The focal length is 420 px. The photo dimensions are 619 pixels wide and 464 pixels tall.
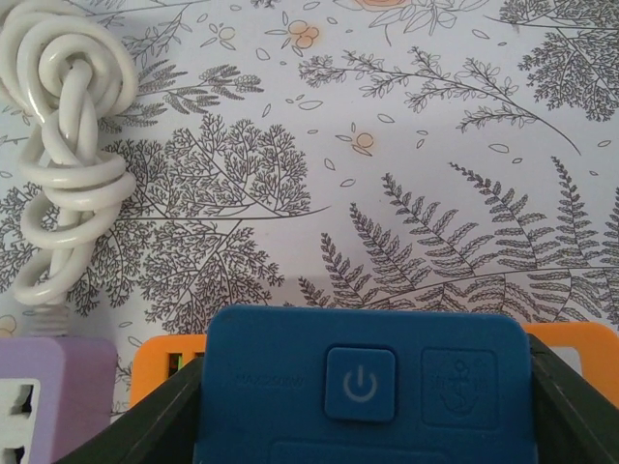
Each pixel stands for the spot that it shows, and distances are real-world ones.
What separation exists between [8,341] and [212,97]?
0.434 ft

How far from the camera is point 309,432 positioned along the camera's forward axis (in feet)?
0.240

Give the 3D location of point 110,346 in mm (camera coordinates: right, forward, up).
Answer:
(-82, 174, -47)

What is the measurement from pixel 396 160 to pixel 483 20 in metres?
0.084

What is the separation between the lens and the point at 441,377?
0.074m

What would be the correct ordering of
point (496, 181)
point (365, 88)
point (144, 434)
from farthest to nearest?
1. point (365, 88)
2. point (496, 181)
3. point (144, 434)

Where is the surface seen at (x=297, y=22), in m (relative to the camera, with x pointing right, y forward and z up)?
(-0.006, 0.210, 0.106)

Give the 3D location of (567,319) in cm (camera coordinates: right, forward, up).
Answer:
(9.9, 15.4, -3.4)

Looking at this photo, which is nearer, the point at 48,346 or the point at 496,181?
the point at 48,346

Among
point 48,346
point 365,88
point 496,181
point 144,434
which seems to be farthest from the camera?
point 365,88

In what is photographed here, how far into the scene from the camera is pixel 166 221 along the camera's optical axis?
0.190m

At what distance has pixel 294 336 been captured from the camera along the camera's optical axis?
0.077 meters

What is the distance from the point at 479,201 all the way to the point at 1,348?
19.1 centimetres

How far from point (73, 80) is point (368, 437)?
176 mm

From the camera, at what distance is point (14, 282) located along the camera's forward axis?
17.1 centimetres

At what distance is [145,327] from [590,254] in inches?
7.28

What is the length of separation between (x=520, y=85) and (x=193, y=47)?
0.160 metres

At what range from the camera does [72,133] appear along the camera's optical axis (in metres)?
0.172

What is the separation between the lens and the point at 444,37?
195 millimetres

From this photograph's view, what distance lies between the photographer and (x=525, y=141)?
0.176 metres

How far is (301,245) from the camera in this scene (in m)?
0.178

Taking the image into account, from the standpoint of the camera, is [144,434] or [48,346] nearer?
[144,434]

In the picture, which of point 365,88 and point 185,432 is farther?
point 365,88
